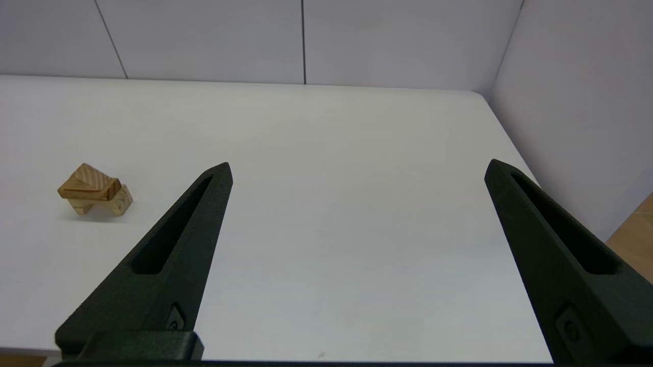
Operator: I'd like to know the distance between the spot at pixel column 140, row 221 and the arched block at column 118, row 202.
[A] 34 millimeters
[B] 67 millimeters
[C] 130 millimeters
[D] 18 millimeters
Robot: A
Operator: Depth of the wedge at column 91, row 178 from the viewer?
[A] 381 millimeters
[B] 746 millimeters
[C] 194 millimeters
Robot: A
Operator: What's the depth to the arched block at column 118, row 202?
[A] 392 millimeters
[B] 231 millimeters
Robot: A
